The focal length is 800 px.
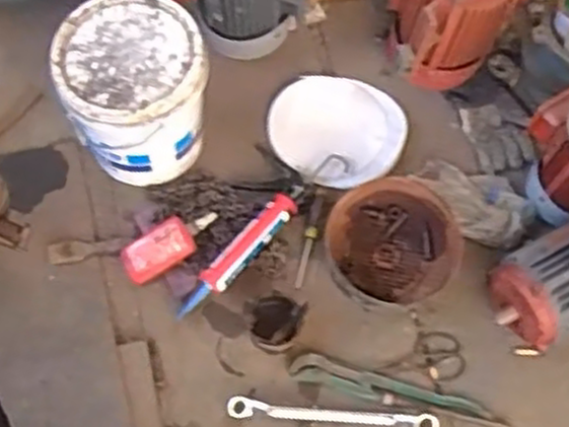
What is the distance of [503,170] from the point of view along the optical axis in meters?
1.69

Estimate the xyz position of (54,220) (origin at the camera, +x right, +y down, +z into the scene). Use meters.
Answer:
(-0.474, 0.015, 1.609)

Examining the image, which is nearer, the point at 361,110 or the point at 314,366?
the point at 314,366

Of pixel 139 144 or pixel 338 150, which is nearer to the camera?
pixel 139 144

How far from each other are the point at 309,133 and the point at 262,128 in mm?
101

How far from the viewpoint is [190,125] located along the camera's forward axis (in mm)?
1485

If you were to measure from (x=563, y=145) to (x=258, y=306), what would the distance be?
629mm

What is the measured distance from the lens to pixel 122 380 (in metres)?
1.51

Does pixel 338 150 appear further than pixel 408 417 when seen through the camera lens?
Yes

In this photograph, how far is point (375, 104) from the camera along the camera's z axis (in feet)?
5.63

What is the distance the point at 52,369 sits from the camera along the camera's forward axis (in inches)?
59.20

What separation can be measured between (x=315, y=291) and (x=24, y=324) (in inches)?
22.54

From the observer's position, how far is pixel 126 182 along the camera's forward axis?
165.8 cm

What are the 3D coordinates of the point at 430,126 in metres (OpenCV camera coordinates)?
(0.308, -0.185, 1.708)

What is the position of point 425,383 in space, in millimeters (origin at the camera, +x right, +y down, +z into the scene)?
(261, 317, 1510)

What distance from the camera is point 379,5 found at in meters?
1.68

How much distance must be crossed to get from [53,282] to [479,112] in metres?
0.95

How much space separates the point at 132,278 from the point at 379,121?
2.007ft

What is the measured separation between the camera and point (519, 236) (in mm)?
1616

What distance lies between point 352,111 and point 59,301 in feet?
2.38

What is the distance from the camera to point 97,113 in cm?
137.9
